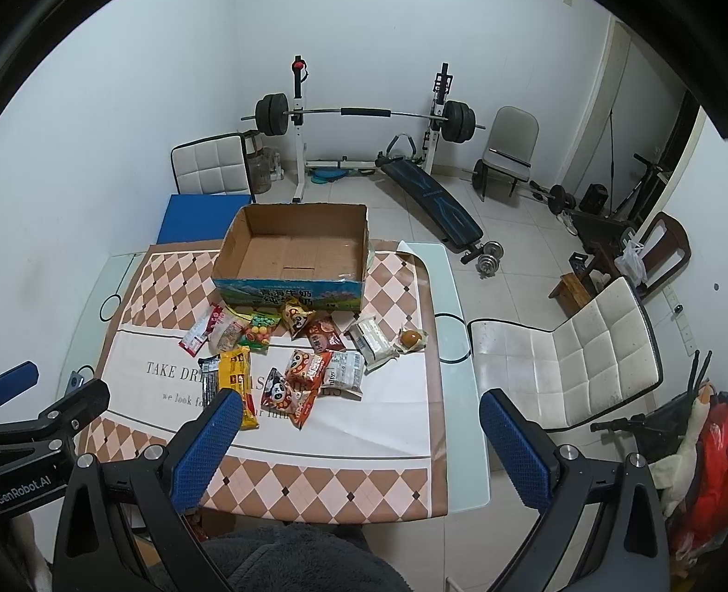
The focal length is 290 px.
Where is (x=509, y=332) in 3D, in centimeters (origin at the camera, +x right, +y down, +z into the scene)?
(55.1, 13.4, 97.0)

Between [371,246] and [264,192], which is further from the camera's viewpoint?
[264,192]

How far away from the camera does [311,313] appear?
0.581 m

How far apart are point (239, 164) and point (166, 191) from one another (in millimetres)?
384

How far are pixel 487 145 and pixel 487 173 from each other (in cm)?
28.0

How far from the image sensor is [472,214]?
209.5cm

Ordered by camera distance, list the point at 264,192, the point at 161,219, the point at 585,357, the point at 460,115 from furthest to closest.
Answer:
the point at 264,192, the point at 460,115, the point at 161,219, the point at 585,357

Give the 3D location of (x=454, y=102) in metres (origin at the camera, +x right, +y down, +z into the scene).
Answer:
(0.618, -1.327, 1.542)

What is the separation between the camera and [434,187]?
1.931 m

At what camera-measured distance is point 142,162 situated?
0.807 meters

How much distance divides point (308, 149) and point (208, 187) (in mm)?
1210

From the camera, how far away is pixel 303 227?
722mm

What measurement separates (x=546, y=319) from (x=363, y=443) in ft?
5.234

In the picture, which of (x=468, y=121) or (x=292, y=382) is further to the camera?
(x=468, y=121)

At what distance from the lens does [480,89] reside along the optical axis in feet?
5.440

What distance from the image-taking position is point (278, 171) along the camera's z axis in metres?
2.174

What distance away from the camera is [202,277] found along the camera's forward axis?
691mm

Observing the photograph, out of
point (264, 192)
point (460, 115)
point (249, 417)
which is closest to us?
point (249, 417)

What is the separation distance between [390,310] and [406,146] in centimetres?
194.7

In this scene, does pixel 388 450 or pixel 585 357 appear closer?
pixel 388 450

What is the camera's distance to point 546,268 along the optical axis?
182.6cm

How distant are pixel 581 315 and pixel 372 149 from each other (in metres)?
1.986

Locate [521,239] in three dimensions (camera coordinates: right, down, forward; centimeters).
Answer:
(124.4, -45.2, 198.0)
